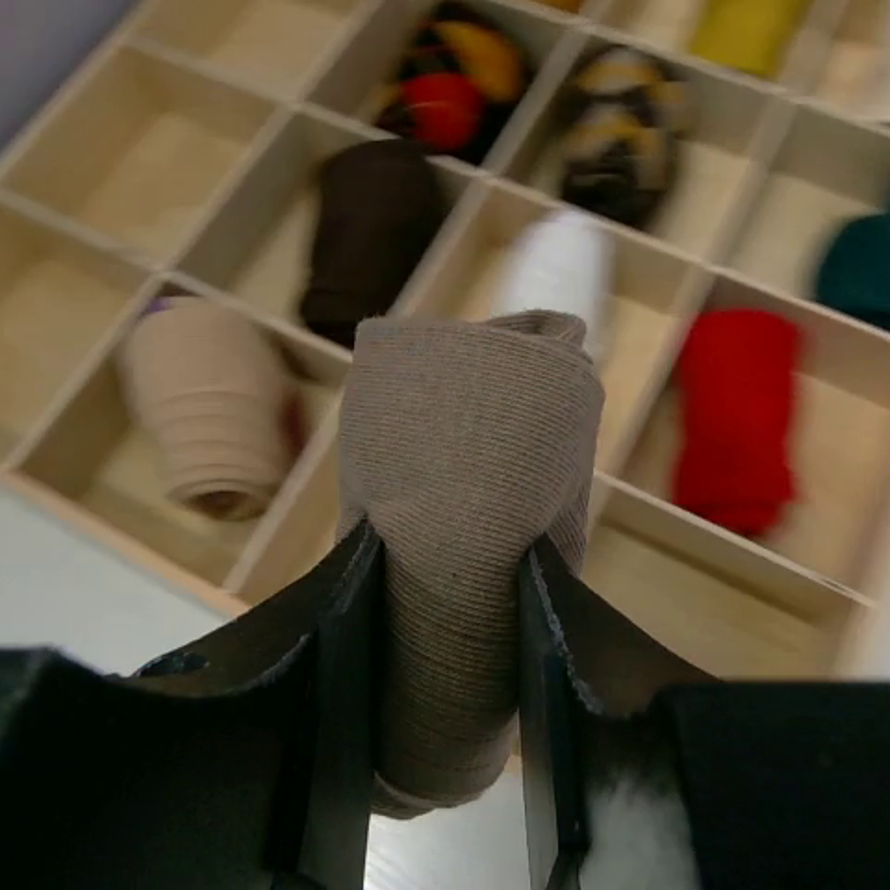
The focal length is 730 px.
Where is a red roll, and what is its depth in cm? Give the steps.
Position in the image: (735, 481)
Edges: (684, 420), (790, 424)
Apparent size = √((790 - 684)² + (424 - 420)²) = 106 px
Actual size ≈ 4.3 cm
Depth = focal length · actual size / apparent size = 730 · 4.3 / 106 = 29.6 cm
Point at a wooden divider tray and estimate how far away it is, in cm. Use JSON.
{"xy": [162, 177], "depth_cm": 40.1}
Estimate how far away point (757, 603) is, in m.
0.314
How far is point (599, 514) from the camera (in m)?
0.314
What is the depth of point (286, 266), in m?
0.375
